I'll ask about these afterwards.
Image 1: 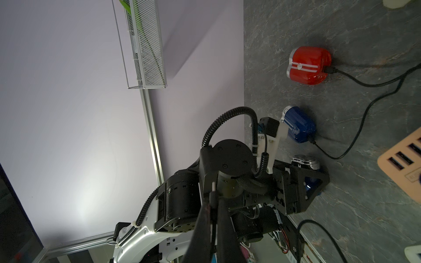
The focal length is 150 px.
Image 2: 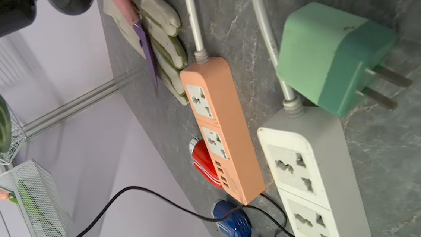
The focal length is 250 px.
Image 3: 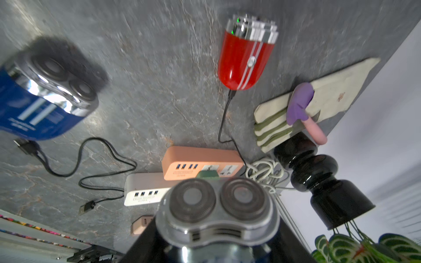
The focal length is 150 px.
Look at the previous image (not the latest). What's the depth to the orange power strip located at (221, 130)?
The z-distance from the camera to the orange power strip located at (221, 130) is 24.9 cm.
